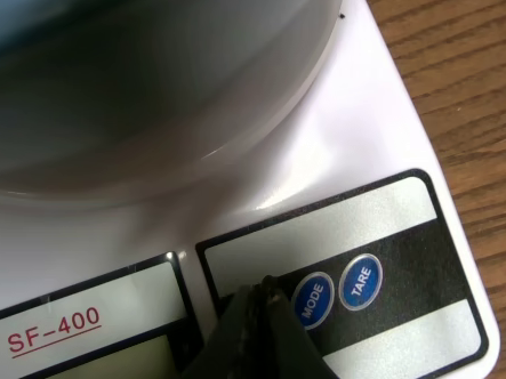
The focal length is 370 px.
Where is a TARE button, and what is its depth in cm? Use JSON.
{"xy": [360, 280], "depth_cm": 10.0}
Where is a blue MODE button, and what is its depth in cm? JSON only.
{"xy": [311, 301], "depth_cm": 9.9}
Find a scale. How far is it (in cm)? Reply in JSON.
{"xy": [401, 162], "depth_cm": 10.6}
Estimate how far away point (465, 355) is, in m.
0.101
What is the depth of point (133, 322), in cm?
9.4
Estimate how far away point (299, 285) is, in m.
0.099
